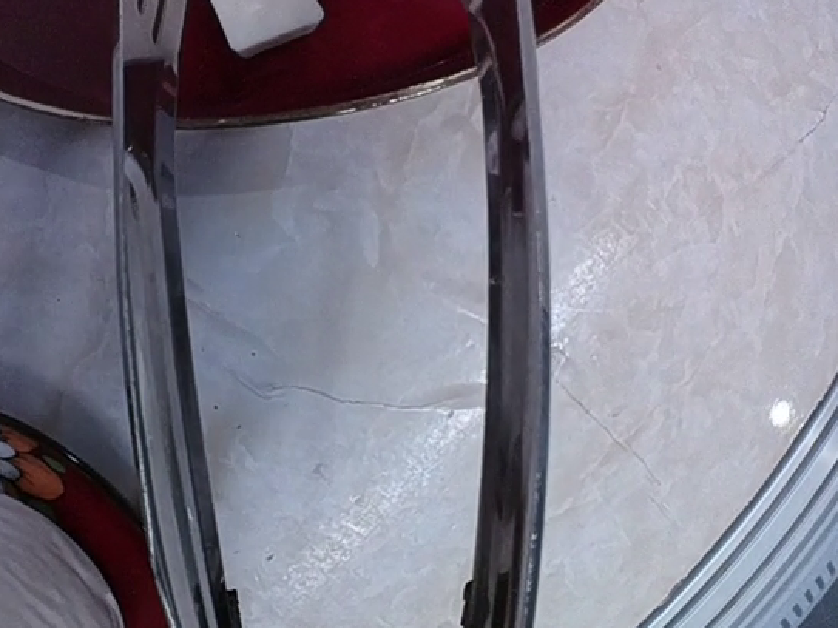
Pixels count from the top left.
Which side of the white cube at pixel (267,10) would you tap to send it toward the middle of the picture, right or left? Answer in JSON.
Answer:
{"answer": "left"}
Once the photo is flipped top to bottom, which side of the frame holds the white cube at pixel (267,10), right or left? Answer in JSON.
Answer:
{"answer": "left"}
